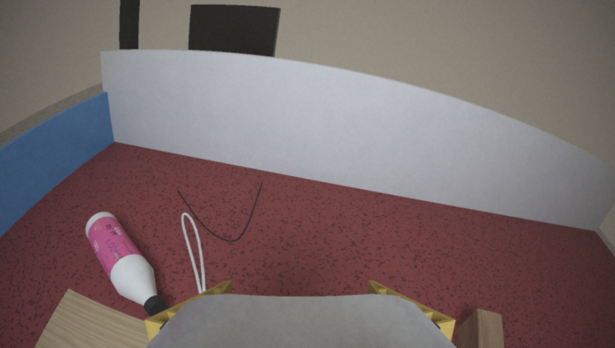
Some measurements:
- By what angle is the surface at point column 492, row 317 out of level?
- 0°
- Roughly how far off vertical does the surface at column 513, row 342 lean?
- 90°
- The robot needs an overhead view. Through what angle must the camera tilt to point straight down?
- 59°
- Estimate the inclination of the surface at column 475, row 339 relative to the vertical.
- 1°
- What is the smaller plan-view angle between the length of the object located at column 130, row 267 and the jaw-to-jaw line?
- 36°
